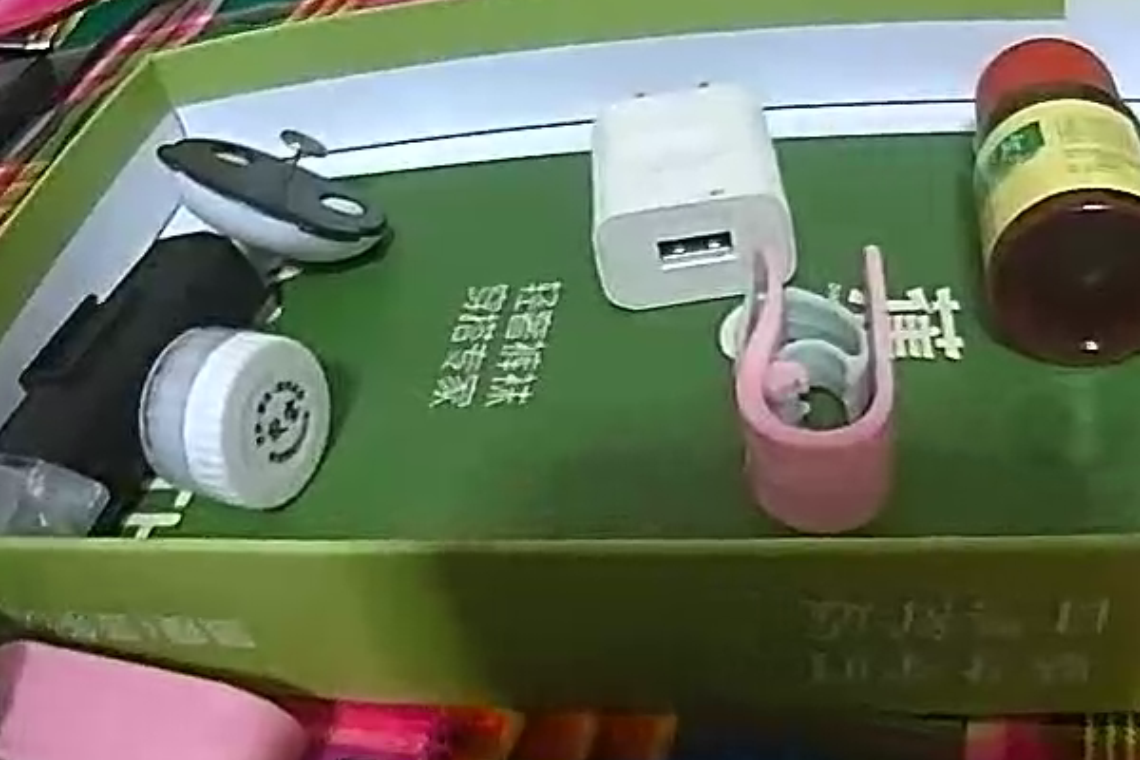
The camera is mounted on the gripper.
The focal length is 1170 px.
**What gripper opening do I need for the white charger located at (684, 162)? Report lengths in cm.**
Roughly 3cm.

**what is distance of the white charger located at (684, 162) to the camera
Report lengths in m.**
Maybe 0.19m.

